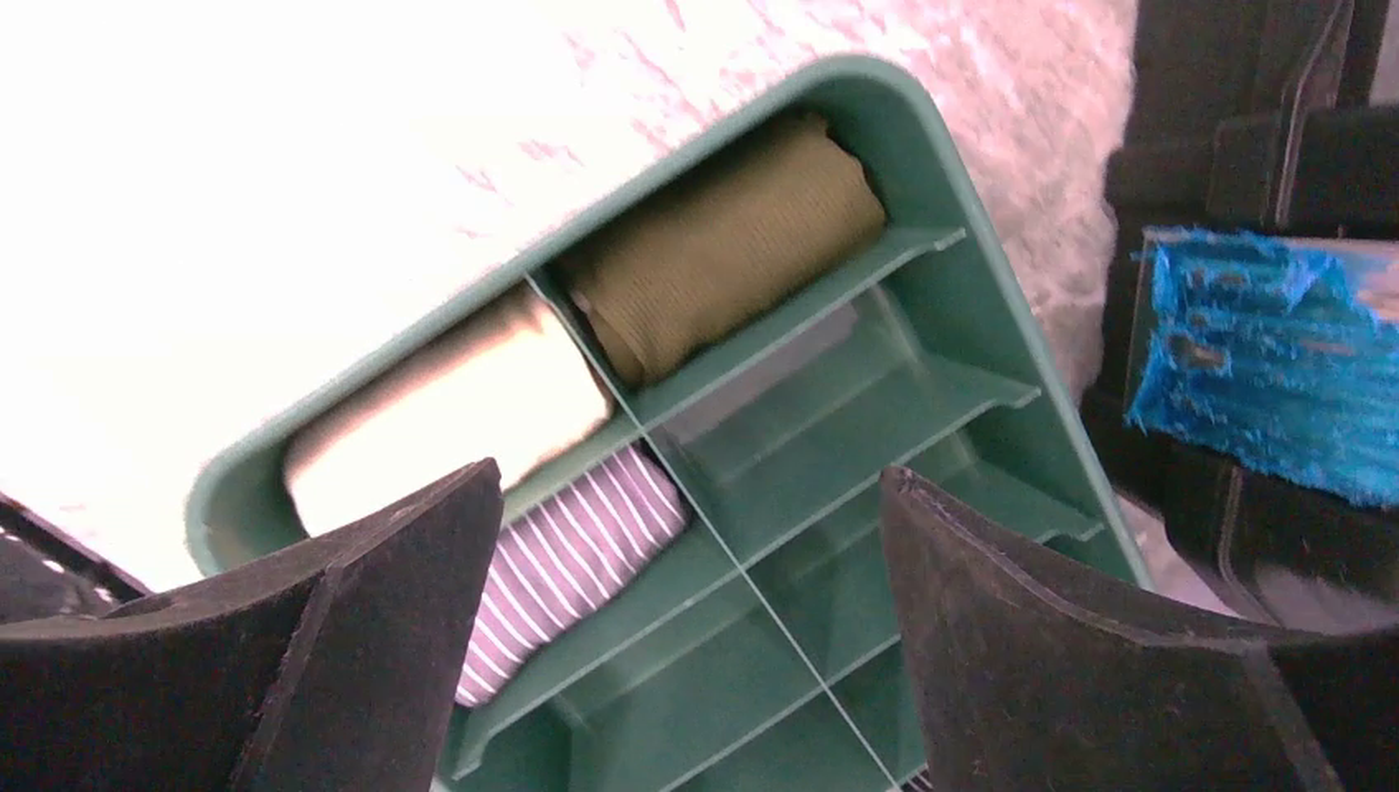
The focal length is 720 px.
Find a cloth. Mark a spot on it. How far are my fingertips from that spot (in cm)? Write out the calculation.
Where the fingertips would meet: pixel (684, 483), depth ~ 14.9 cm
Cloth: pixel (492, 395), depth ~ 22.1 cm
Forward = object depth - fingertip depth = 22.1 - 14.9 = 7.2 cm
Right of the fingertips ~ -6.2 cm
Down from the fingertips ~ -1.8 cm
Straight-line distance = sqrt(forward**2 + right**2 + down**2) = sqrt(7.2**2 + (-6.2)**2 + (-1.8)**2) = 9.7 cm
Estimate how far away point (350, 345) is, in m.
0.263
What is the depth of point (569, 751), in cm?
30.2
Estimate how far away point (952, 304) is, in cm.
24.9
